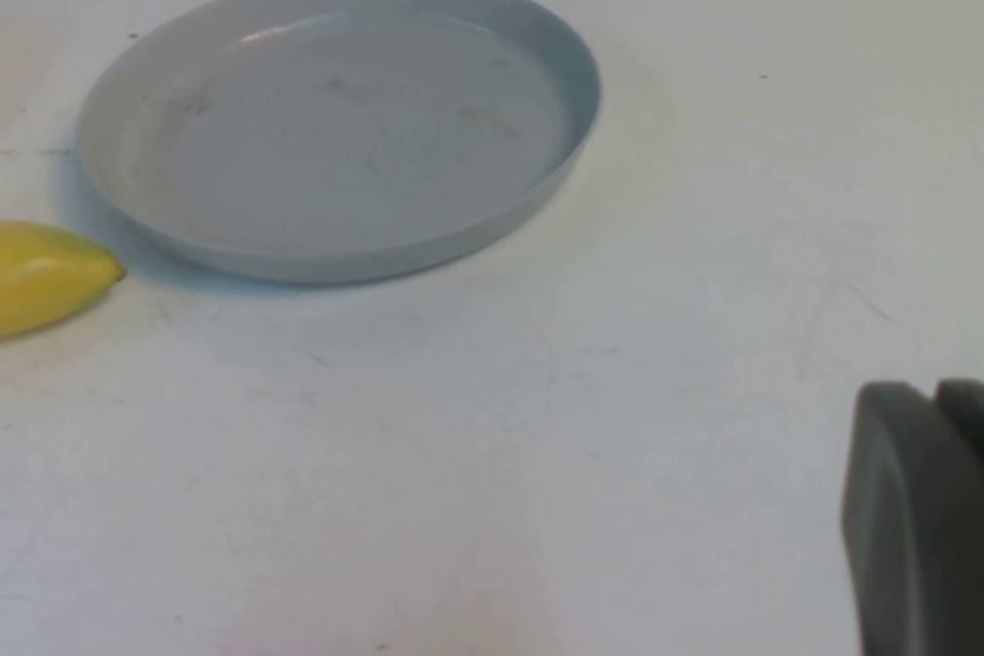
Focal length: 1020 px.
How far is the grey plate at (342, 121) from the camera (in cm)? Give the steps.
Actual size ≈ 18.2 cm
Edge pixels: (75, 147), (599, 110)
Apparent size = √((599 − 75)² + (147 − 110)²) = 525 px
Depth = focal length × actual size / apparent size = 1020 × 18.2 / 525 = 35.4 cm
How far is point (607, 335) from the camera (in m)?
0.304
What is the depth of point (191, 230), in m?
0.338
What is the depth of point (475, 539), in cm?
25.3
